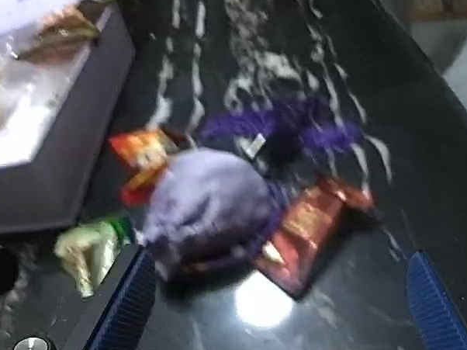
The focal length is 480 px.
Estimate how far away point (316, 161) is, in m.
0.293
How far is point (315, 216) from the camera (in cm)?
24.5
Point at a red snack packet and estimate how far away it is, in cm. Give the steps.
Position in the image: (311, 220)
Opposite edges: (271, 280), (349, 185)
Size in pixels = sqrt((349 - 271)^2 + (280 - 185)^2) = 123 px
Physical size ≈ 6.4 cm
Distance = focal length * physical size / size in pixels = 480 * 6.4 / 123 = 25.0 cm
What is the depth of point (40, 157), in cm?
26.9
